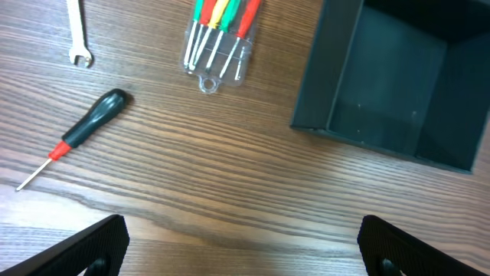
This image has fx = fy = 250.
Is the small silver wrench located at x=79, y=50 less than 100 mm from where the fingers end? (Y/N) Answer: N
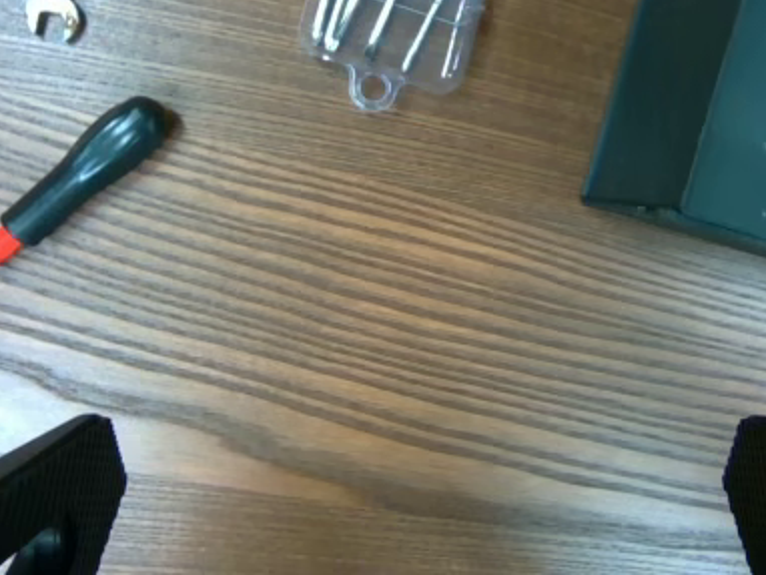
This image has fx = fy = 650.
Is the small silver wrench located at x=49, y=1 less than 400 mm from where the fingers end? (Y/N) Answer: Y
